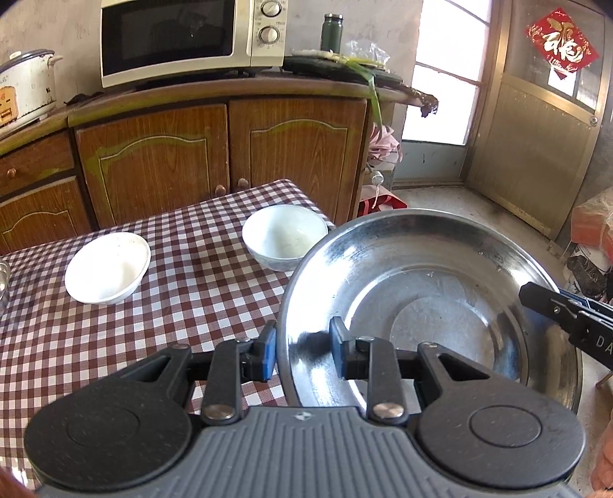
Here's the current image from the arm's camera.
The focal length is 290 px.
<question>What depth would a depth sensor at the camera report for point <474, 367>?</question>
<answer>2.9 inches</answer>
<question>What depth would a depth sensor at the camera report for point <163, 322>?</question>
<answer>14.0 inches</answer>
<question>What depth would a depth sensor at the camera report for the microwave @ <191, 36>?</question>
<answer>18.9 inches</answer>
<question>What depth would a depth sensor at the camera report for the checked worktop @ <114, 337>?</question>
<answer>12.7 inches</answer>
<question>What depth would a depth sensor at the camera report for point <60, 236>?</question>
<answer>22.1 inches</answer>
